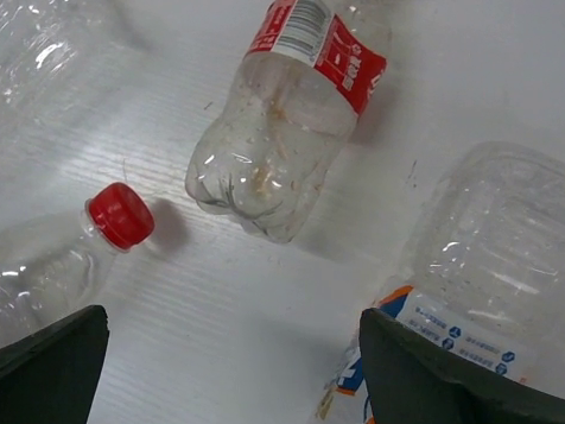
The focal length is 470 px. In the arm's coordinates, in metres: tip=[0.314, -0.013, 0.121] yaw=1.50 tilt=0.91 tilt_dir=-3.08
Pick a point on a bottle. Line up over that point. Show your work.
Bottle: pixel (313, 65)
Spot straight below the gripper: (273, 297)
Offset right in the picture ≈ 0.025 m
Offset up in the picture ≈ 0.099 m
Picture right, in the arm's axes = (cos(yaw), sin(yaw)) = (cos(1.50), sin(1.50)) = (0.071, 0.997)
Picture up, in the arm's axes = (-sin(yaw), cos(yaw)) = (-0.997, 0.071)
Move = offset right · picture right + offset up · picture up = 0.025 · (0.071, 0.997) + 0.099 · (-0.997, 0.071) = (-0.097, 0.032) m
Goal = tip + move = (0.314, -0.013) + (-0.097, 0.032) = (0.217, 0.019) m
Distance to move = √((-0.097)² + 0.032²) = 0.102 m
Lined up before moving (within 0.02 m)? 0.102 ≥ 0.02, so no
